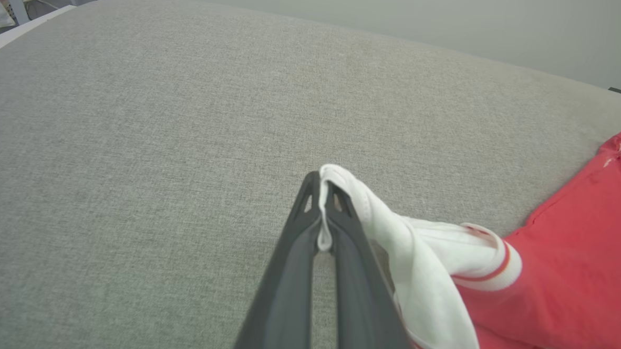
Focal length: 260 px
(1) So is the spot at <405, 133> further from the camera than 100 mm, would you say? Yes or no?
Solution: yes
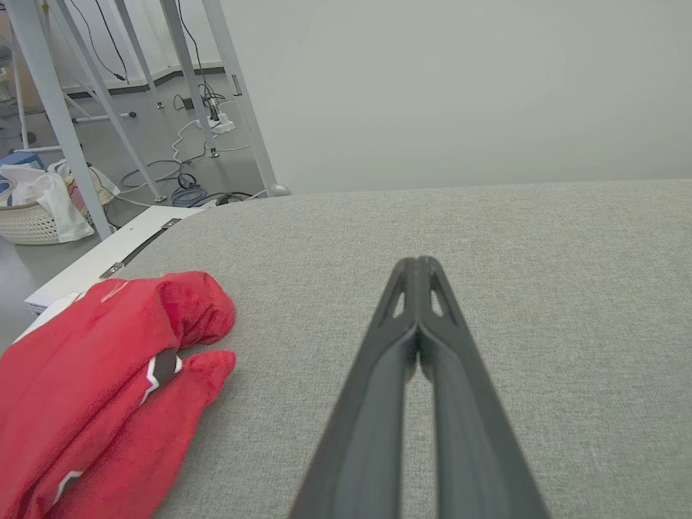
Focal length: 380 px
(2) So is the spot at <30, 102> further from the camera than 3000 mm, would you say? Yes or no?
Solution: no
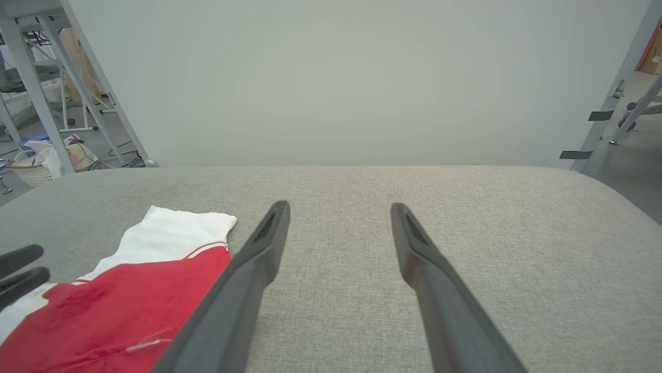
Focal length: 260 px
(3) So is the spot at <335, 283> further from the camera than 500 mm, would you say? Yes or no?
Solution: no
